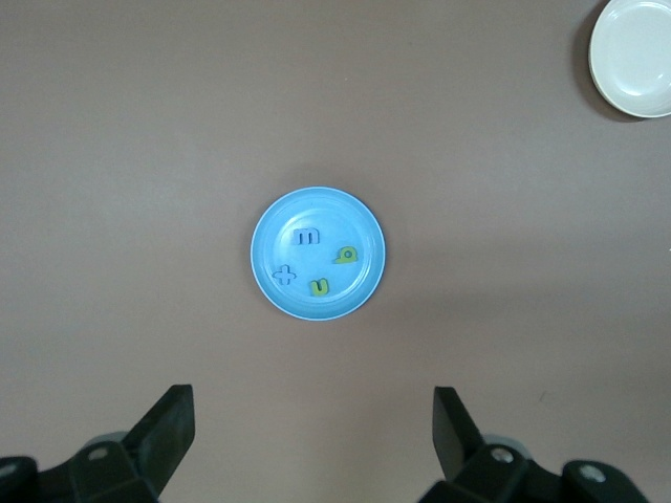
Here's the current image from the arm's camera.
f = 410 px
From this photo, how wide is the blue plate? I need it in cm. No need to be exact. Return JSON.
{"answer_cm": 20}
